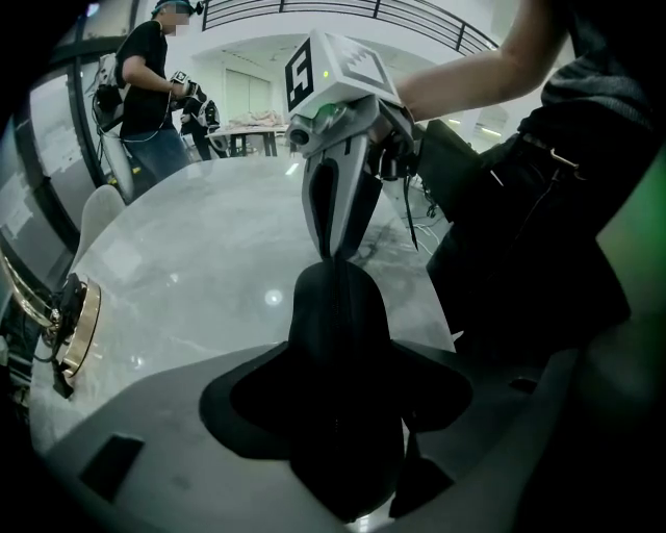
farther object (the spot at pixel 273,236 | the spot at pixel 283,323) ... The spot at pixel 273,236.
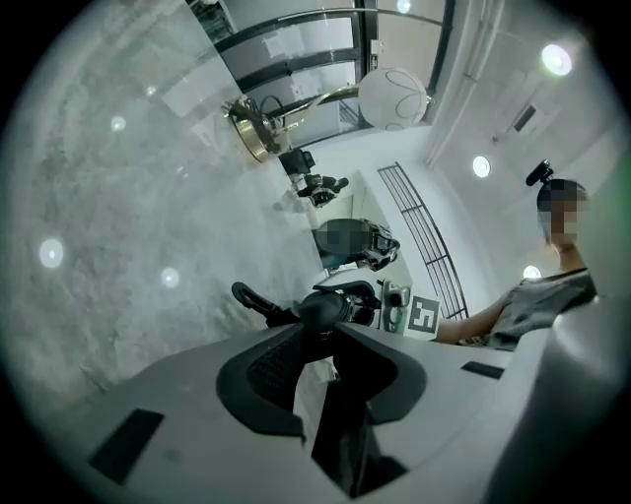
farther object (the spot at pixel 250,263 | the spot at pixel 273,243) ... The spot at pixel 273,243.
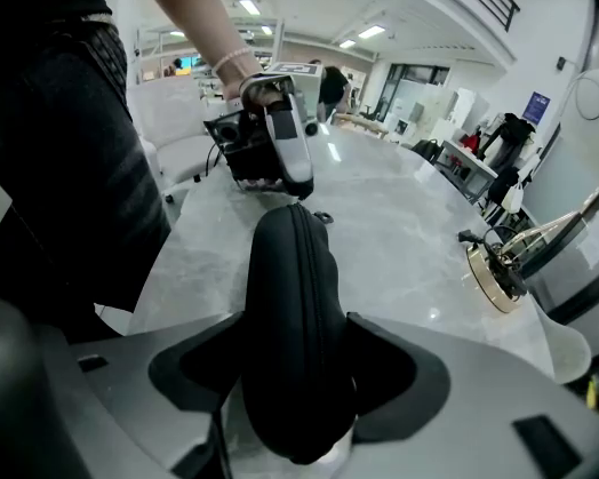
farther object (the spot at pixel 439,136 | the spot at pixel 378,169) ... The spot at pixel 439,136.
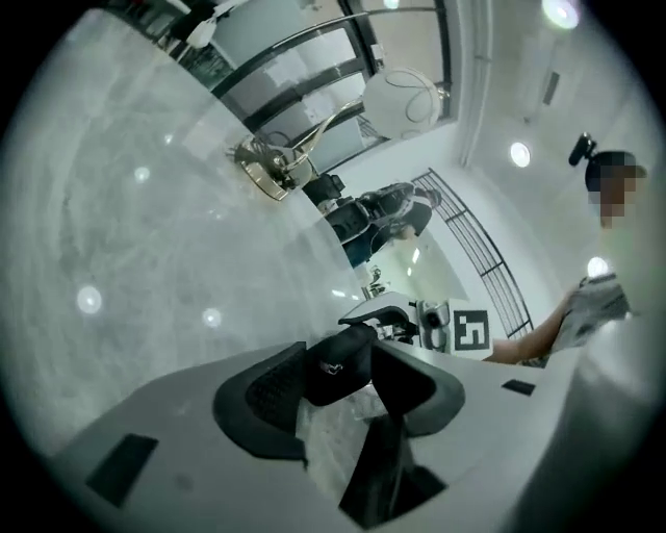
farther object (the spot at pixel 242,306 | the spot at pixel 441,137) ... The spot at pixel 441,137.
